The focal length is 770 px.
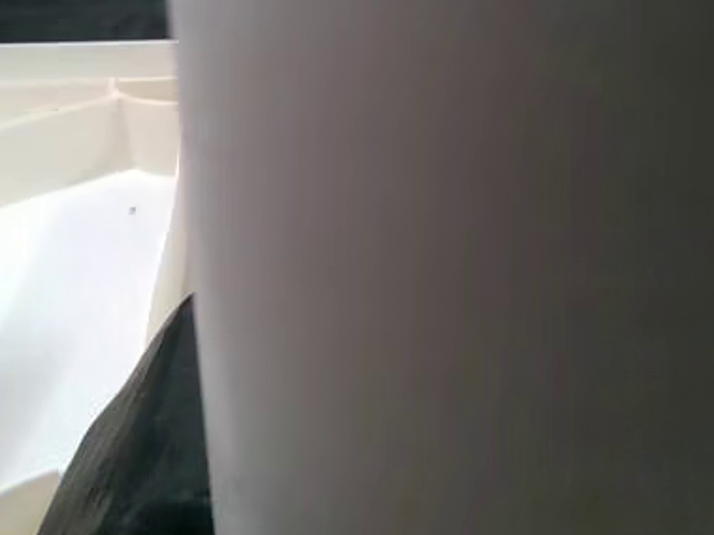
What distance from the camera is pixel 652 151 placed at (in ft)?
0.16

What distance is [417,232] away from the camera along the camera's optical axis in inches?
2.18

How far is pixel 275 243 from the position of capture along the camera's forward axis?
63 mm

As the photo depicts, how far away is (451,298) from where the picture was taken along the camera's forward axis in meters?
0.06

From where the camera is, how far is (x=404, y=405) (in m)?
0.06

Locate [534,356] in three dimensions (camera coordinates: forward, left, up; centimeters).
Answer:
(5.6, -1.3, -0.6)

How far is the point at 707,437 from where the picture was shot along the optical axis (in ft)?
0.19

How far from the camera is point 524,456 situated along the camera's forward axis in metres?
0.06

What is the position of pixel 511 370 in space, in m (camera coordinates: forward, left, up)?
(0.057, -0.011, -0.007)

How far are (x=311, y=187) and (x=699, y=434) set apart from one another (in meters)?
0.03

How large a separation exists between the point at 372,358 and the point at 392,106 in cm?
2.0

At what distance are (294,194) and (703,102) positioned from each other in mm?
30

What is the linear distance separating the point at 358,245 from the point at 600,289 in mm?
18

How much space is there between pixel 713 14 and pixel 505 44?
0.01 metres

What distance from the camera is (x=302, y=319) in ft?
0.20

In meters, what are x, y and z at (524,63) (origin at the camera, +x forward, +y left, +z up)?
(0.049, -0.011, 0.013)

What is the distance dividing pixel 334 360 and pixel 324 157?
16 mm

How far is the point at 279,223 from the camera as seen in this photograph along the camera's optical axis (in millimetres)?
62
